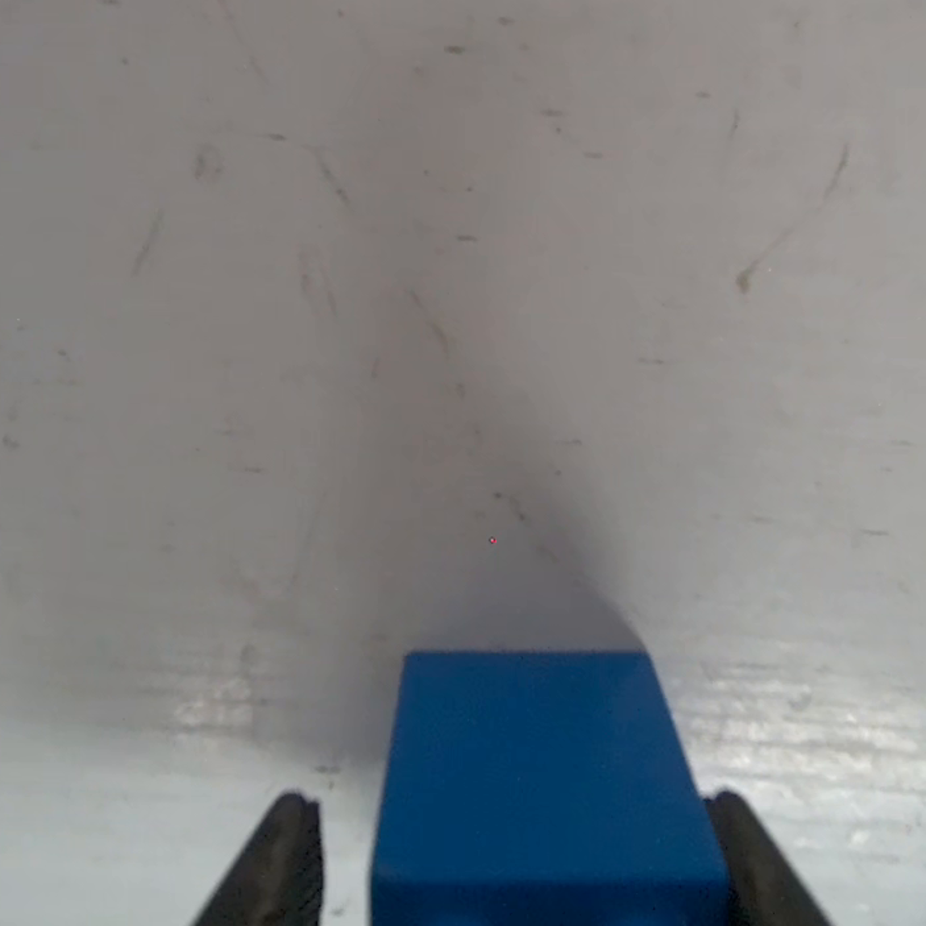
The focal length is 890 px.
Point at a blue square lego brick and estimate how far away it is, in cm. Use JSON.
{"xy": [547, 891], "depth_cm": 7.5}
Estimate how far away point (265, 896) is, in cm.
7.8
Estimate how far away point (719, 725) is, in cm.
11.5
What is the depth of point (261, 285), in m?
0.106
